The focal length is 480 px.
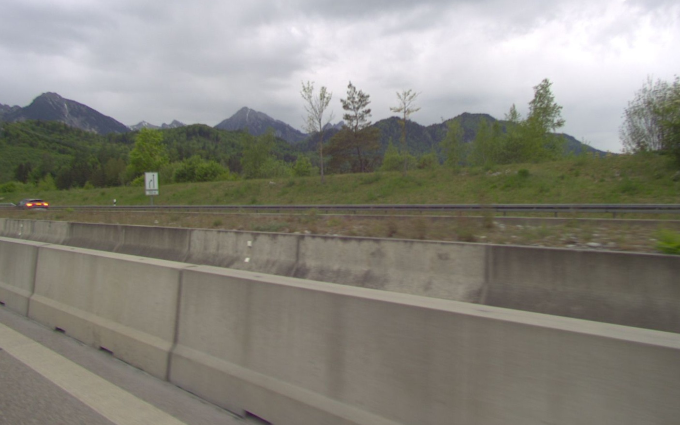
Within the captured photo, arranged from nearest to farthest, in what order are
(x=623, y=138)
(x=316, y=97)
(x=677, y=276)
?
(x=677, y=276)
(x=623, y=138)
(x=316, y=97)

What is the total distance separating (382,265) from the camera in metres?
7.28

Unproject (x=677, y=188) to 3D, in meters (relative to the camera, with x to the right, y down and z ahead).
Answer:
(14.80, -1.02, 21.36)

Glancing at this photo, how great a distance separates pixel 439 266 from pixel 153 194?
42.9 metres

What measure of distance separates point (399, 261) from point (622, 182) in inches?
784

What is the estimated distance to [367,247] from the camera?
7504 millimetres

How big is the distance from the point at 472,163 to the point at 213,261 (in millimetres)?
28453

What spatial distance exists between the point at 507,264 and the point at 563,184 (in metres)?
21.6

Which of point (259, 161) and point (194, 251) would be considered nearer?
point (194, 251)

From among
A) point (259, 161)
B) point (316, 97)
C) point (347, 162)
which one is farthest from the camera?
point (259, 161)

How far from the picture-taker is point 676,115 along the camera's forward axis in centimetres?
2346

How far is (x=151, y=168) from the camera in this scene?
52243mm

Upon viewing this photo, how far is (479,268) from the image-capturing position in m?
6.31

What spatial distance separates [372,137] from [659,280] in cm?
4067

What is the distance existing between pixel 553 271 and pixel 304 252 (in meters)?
4.09

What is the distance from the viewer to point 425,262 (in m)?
6.80

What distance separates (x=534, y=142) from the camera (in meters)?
32.2

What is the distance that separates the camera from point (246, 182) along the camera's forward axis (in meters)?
44.9

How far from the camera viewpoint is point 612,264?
5307mm

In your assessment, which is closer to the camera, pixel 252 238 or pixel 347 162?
pixel 252 238

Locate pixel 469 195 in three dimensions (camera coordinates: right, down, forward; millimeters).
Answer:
(7266, -958, 27221)

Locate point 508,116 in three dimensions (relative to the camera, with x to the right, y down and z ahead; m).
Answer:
(12.10, -6.74, 34.78)

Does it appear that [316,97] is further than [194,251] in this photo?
Yes
